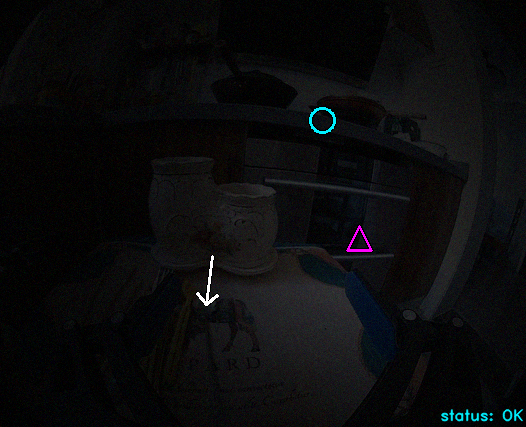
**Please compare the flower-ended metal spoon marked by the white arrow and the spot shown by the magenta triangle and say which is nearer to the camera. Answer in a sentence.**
Between the flower-ended metal spoon marked by the white arrow and the spot shown by the magenta triangle, the one that comes first in depth is the flower-ended metal spoon marked by the white arrow.

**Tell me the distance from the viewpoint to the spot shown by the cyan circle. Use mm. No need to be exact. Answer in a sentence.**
The camera sees the spot shown by the cyan circle at a depth of 472 millimetres.

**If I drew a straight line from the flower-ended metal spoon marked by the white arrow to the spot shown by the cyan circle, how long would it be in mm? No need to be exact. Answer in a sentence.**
The 3D distance between the flower-ended metal spoon marked by the white arrow and the spot shown by the cyan circle comes to 492 millimetres.

